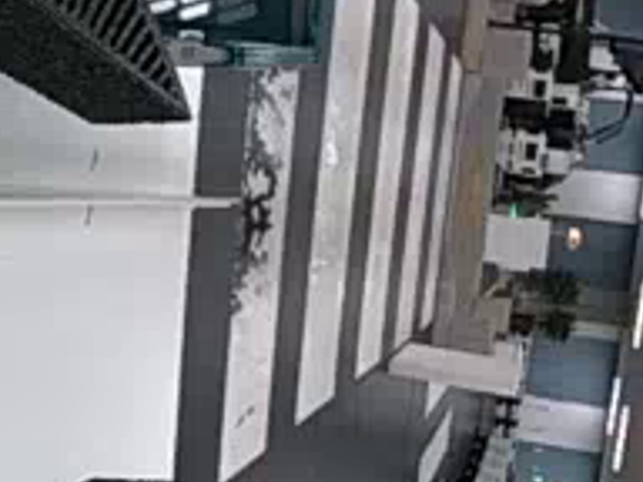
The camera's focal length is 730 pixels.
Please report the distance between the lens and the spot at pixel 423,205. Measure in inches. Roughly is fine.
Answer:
212
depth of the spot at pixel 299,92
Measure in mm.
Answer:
2865
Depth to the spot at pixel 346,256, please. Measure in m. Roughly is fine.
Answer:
3.71
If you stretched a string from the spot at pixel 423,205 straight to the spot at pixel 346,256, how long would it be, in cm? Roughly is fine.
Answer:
183
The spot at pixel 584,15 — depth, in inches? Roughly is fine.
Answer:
348
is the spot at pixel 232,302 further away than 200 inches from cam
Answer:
no
